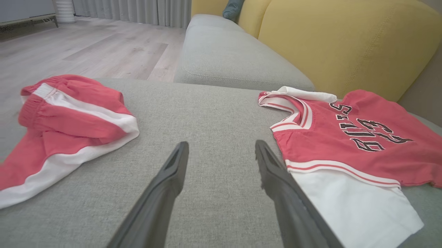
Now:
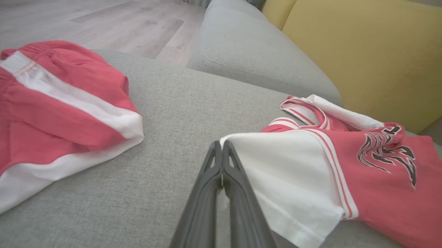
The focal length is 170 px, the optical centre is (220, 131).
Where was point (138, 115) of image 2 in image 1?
[133, 117]
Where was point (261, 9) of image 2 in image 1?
[237, 22]
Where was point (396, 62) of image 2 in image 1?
[354, 47]
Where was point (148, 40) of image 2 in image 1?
[137, 66]
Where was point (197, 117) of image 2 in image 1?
[179, 115]
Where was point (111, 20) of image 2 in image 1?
[100, 54]
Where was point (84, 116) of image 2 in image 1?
[96, 118]
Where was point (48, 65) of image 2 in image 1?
[65, 90]
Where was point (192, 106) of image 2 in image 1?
[175, 108]
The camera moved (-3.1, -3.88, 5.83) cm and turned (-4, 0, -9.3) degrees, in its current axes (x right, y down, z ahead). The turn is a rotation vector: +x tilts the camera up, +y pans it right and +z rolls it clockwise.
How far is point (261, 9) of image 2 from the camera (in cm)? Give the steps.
Same point in image 1: (237, 22)
Lens distortion: small
Without the rotation = (237, 22) rotated by (4, 0, 9.3) degrees = (257, 9)
Shift in x = 257 - 261 = -4 px, too small to triangulate
Depth by eye ≈ 196.7 cm
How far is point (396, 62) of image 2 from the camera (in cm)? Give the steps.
Same point in image 1: (354, 47)
Lens distortion: too large to triangulate
Depth by eye ≈ 48.3 cm
